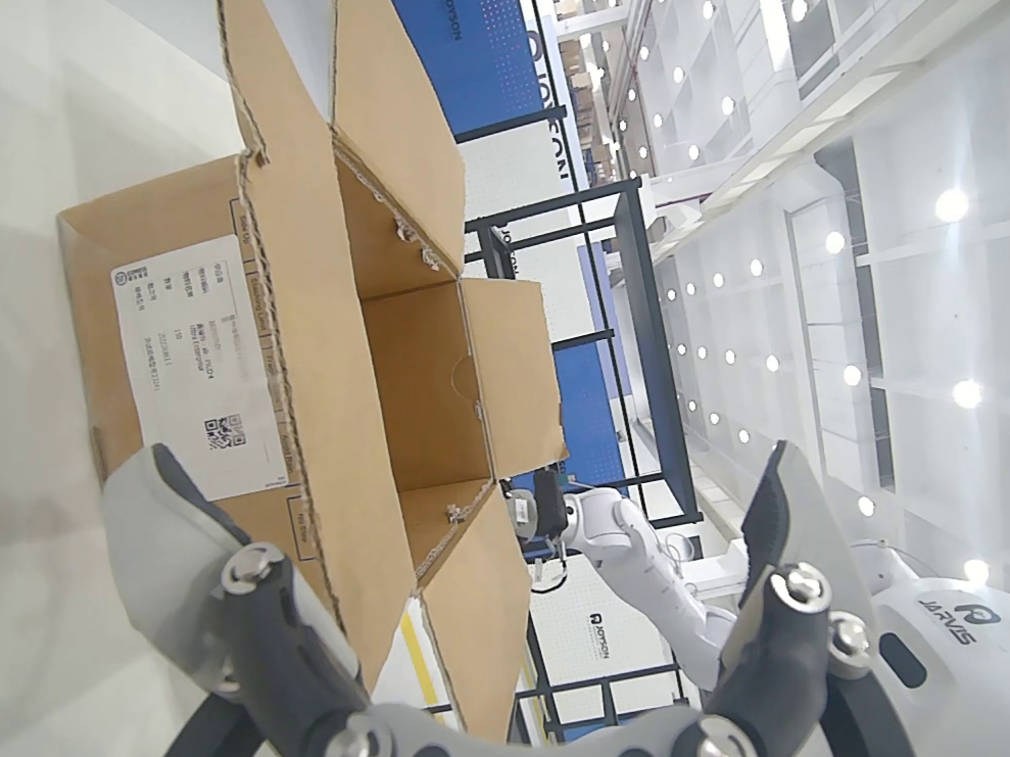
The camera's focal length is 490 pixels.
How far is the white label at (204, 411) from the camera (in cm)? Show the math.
Physical span ≈ 12.8 cm
Endpoints: (171, 251), (223, 498)
Span in the image = √((223 − 171)² + (498 − 251)²) = 252 px
Depth = focal length × physical span ÷ span in the image = 490 × 12.8 ÷ 252 = 24.9 cm
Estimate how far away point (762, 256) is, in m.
5.802
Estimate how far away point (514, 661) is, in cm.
36.4
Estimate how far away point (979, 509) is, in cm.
416.0
